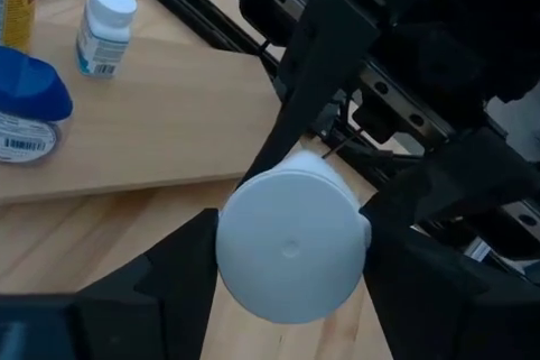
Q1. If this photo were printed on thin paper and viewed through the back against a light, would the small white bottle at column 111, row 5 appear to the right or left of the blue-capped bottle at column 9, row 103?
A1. Left

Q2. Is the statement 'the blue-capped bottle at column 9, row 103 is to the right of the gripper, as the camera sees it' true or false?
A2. False

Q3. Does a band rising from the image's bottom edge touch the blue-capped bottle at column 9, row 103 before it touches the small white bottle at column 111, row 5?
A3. Yes

